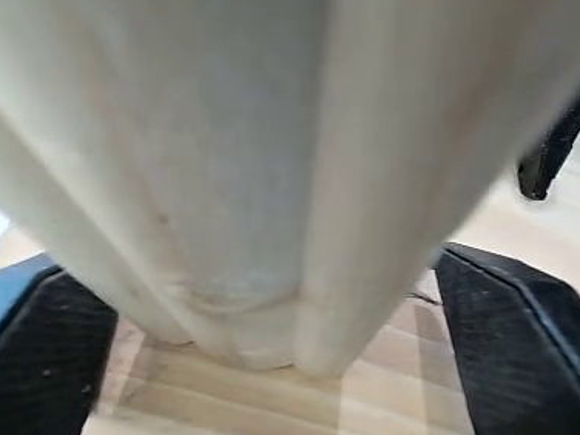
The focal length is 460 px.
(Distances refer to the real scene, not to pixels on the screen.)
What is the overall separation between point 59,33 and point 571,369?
74 millimetres

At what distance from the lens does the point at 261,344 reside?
0.08m

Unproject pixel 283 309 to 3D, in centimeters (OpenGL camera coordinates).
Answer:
(-0.1, -1.4, -7.0)

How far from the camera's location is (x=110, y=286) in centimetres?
6.8

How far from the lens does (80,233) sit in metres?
0.06

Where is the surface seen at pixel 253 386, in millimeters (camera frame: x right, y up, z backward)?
(-7, -31, -87)

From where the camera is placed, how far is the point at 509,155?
0.213ft

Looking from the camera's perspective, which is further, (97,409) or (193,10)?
(97,409)

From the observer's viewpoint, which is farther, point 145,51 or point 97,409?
point 97,409

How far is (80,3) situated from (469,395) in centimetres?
7.9

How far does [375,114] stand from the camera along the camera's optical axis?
5.4 cm

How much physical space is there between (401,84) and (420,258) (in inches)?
1.00

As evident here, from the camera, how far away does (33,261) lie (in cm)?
6.3

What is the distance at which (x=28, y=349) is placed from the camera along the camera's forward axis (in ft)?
0.20

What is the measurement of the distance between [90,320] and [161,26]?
4.3cm

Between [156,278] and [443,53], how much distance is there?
4.8 centimetres

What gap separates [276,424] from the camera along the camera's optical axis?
0.08m

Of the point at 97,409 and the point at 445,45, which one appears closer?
the point at 445,45

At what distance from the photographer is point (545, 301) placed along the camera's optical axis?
0.06 meters

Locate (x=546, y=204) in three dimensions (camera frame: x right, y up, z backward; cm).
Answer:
(7.7, 0.4, -14.0)
